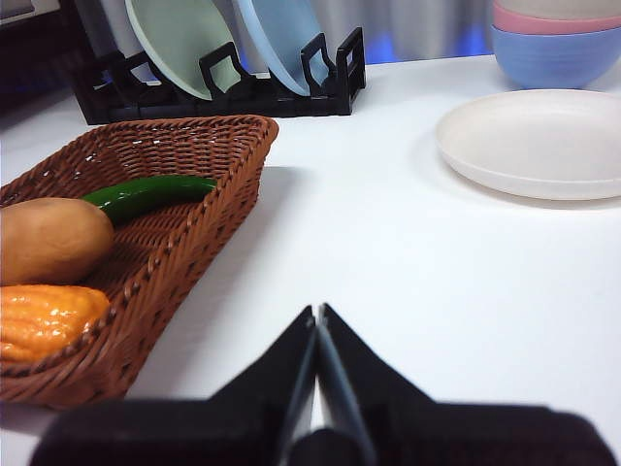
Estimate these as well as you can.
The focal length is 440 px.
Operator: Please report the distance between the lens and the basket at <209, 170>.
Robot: Roughly 16.7in.
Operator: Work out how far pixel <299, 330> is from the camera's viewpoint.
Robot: Roughly 4.3in.
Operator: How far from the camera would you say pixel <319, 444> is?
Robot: Roughly 3.1in.
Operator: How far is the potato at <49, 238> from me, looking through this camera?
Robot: Roughly 10.6in.
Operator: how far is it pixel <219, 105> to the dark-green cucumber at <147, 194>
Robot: Roughly 11.1in.
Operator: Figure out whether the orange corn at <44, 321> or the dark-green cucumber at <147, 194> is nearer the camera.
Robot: The orange corn.
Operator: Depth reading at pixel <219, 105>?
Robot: Roughly 24.0in.
